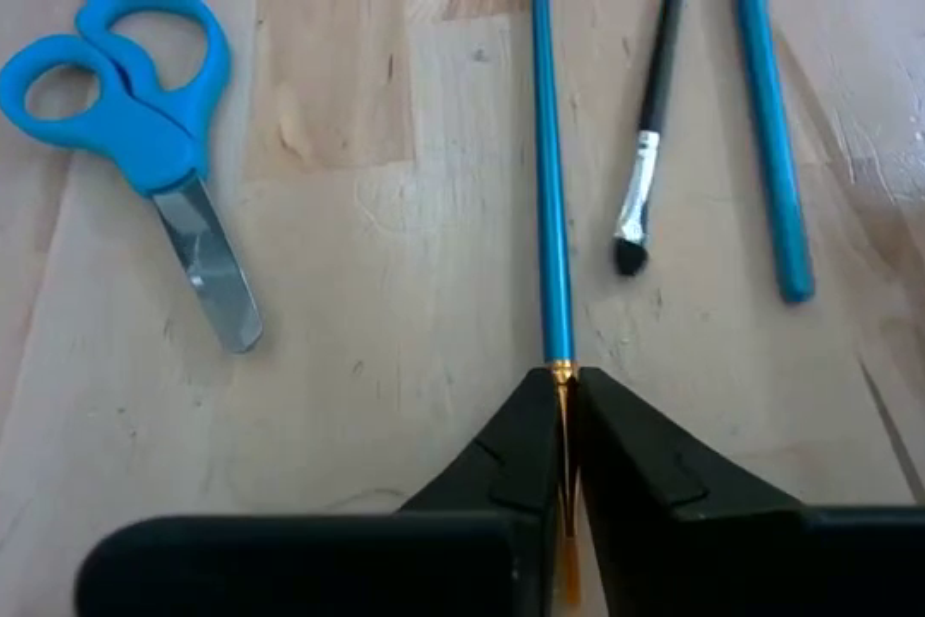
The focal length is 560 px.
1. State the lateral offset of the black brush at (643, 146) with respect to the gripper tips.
1.9 centimeters right.
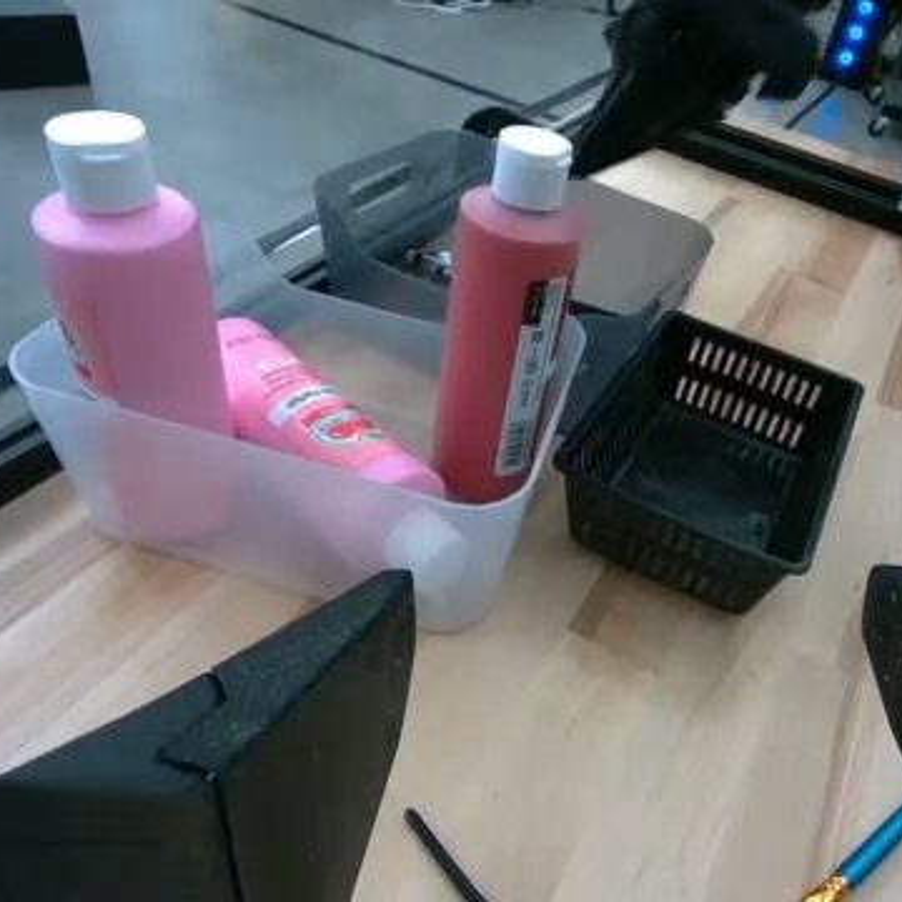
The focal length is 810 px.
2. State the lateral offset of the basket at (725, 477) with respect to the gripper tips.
7.0 centimeters right.
